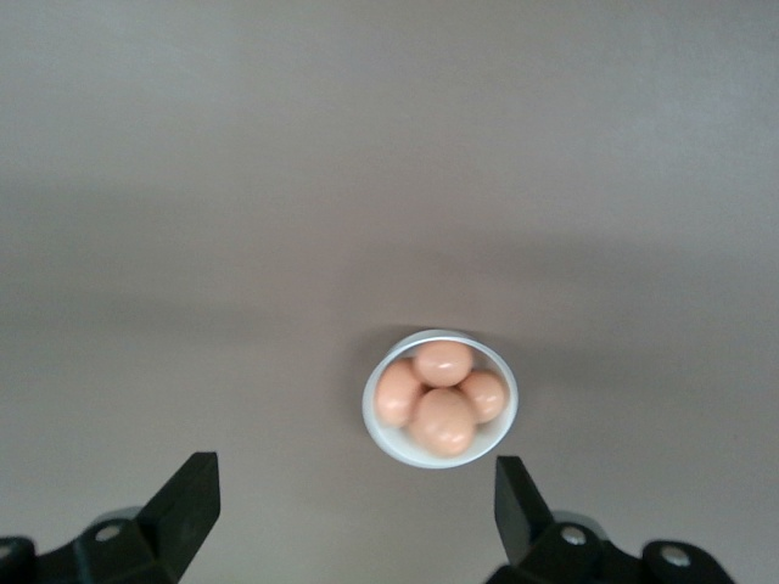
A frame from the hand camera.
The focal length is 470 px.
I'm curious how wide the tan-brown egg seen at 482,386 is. Something like 29mm.
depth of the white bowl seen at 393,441 The white bowl seen at 393,441 sits about 389mm away.
